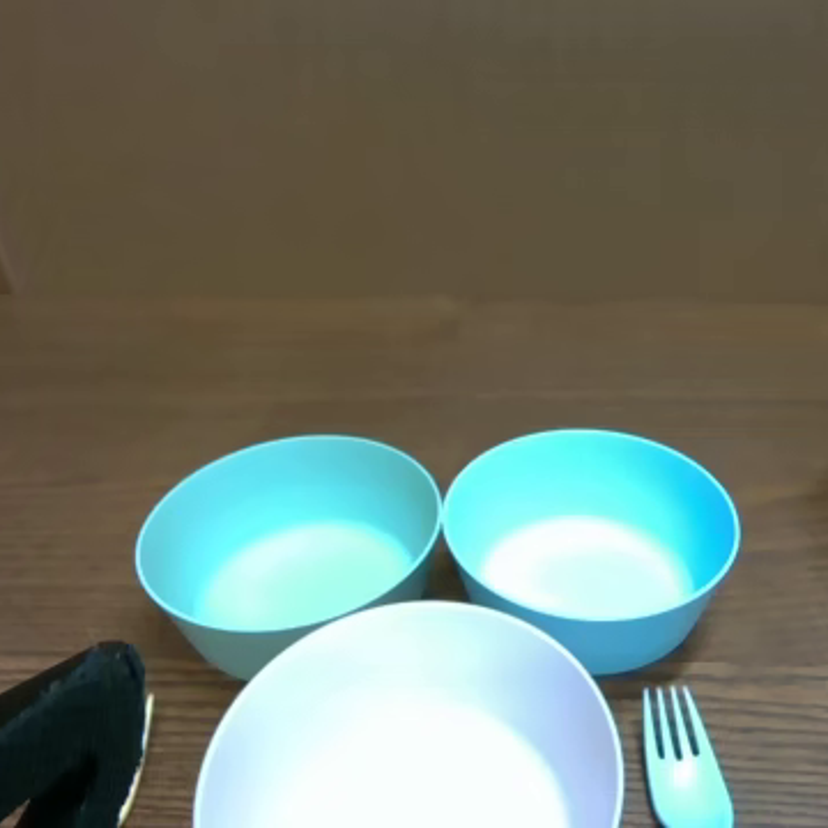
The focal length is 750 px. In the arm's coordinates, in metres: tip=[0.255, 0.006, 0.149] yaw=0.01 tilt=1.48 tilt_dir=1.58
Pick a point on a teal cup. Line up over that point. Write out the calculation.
Teal cup: pixel (286, 541)
Going straight down, the gripper lands: below the image
Error right in the image ~ -0.106 m
Error up in the image ~ 0.205 m
Image right, in the arm's axes = (cos(yaw), sin(yaw)) = (cos(0.01), sin(0.01)) = (1.000, 0.010)
Image up, in the arm's axes = (-sin(yaw), cos(yaw)) = (-0.010, 1.000)
Move = error right * image right + error up * image up = -0.106 * (1.000, 0.010) + 0.205 * (-0.010, 1.000) = (-0.108, 0.204) m
New position = tip + move = (0.255, 0.006) + (-0.108, 0.204) = (0.147, 0.210) m
Distance to move = sqrt((-0.108)**2 + 0.204**2) = 0.231 m
Already lined up (within 0.02 m)? 0.231 >= 0.02, so no
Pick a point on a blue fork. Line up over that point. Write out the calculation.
Blue fork: pixel (684, 783)
Going straight down, the gripper lands: below the image
Error right in the image ~ 0.058 m
Error up in the image ~ 0.084 m
Image right, in the arm's axes = (cos(yaw), sin(yaw)) = (cos(0.01), sin(0.01)) = (1.000, 0.010)
Image up, in the arm's axes = (-sin(yaw), cos(yaw)) = (-0.010, 1.000)
Move = error right * image right + error up * image up = 0.058 * (1.000, 0.010) + 0.084 * (-0.010, 1.000) = (0.057, 0.085) m
New position = tip + move = (0.255, 0.006) + (0.057, 0.085) = (0.312, 0.091) m
Distance to move = sqrt(0.057**2 + 0.085**2) = 0.102 m
Already lined up (within 0.02 m)? 0.102 >= 0.02, so no
